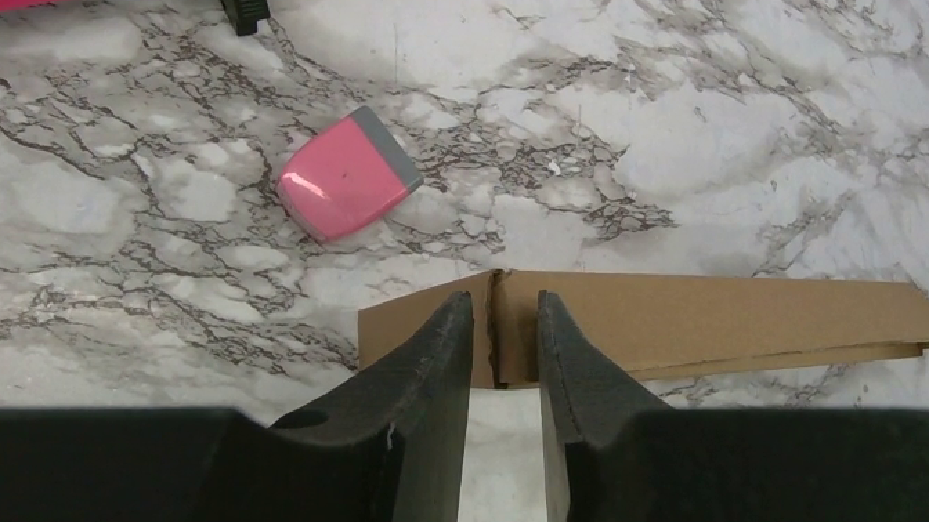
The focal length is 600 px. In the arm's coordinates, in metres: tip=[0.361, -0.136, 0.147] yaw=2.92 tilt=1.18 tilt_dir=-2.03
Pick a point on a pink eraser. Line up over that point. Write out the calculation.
Pink eraser: pixel (346, 174)
Where the gripper would land: (503, 305)
Gap right in the picture ~ -0.017 m
Gap up in the picture ~ 0.065 m
Picture right, in the arm's axes = (cos(yaw), sin(yaw)) = (cos(2.92), sin(2.92)) = (-0.976, 0.220)
Picture up, in the arm's axes = (-sin(yaw), cos(yaw)) = (-0.220, -0.976)
Move = gap right * picture right + gap up * picture up = -0.017 * (-0.976, 0.220) + 0.065 * (-0.220, -0.976) = (0.002, -0.067) m
New position = tip + move = (0.361, -0.136) + (0.002, -0.067) = (0.363, -0.203) m
Length of the move = sqrt(0.002**2 + (-0.067)**2) = 0.067 m
Lined up already (within 0.02 m)? 0.067 >= 0.02, so no
